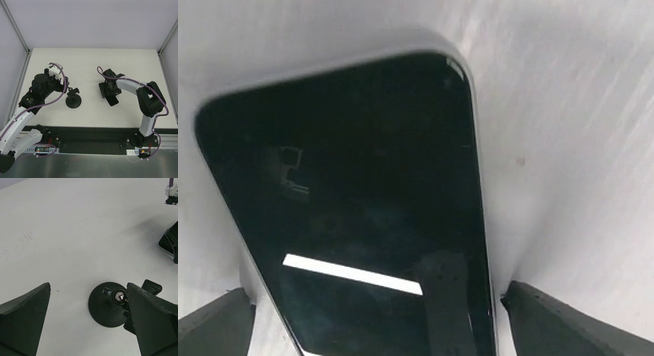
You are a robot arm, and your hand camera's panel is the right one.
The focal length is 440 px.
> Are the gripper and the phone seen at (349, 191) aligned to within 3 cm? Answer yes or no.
No.
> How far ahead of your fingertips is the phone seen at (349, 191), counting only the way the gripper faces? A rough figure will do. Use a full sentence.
The along-axis distance from the fingertips to the phone seen at (349, 191) works out to 1 cm.
